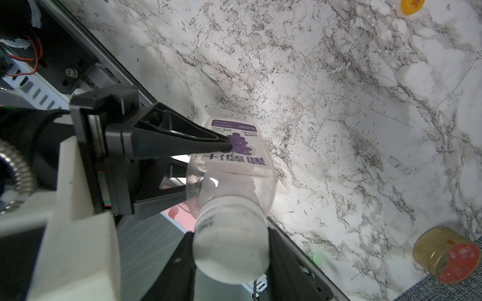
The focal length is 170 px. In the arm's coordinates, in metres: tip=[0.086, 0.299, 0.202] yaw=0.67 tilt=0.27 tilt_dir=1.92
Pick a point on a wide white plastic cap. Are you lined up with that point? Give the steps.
Wide white plastic cap: at (231, 241)
Going straight down, the gripper lands at: (235, 242)
Error right in the image ≈ -0.003 m
Error up in the image ≈ 0.014 m
Image right, in the arm's axes = (cos(yaw), sin(yaw)) = (cos(0.67), sin(0.67)) = (0.784, 0.621)
Image up, in the arm's axes = (-sin(yaw), cos(yaw)) = (-0.621, 0.784)
Move = error right × image right + error up × image up = -0.003 × (0.784, 0.621) + 0.014 × (-0.621, 0.784) = (-0.011, 0.009) m
New position = tip + move = (0.086, 0.299) + (-0.011, 0.009) = (0.075, 0.308) m
Distance to move = √((-0.011)² + 0.009²) = 0.014 m
Lined up (within 0.02 m)? 0.014 < 0.02, so yes
